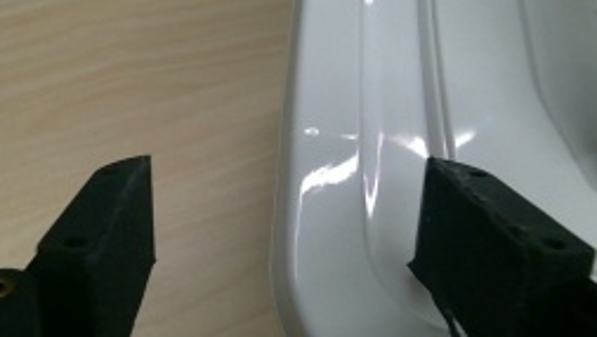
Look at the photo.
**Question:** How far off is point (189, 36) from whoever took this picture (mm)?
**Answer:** From the lens, point (189, 36) is about 310 millimetres away.

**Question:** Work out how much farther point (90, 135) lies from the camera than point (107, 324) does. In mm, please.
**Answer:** The difference in camera distance, point (90, 135) minus point (107, 324), is 194 millimetres.

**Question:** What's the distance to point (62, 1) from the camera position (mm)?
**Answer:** Seen from the camera, point (62, 1) lies at a depth of 314 millimetres.

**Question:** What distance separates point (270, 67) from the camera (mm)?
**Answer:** Measured from the camera, point (270, 67) is 304 millimetres away.

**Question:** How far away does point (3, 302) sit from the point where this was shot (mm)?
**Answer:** Measured from the camera, point (3, 302) is 59 millimetres away.

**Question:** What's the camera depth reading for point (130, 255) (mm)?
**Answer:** Judging by eye, point (130, 255) is 83 millimetres from the camera.

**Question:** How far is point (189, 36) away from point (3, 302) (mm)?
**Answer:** From point (189, 36) to point (3, 302) it is 271 millimetres.

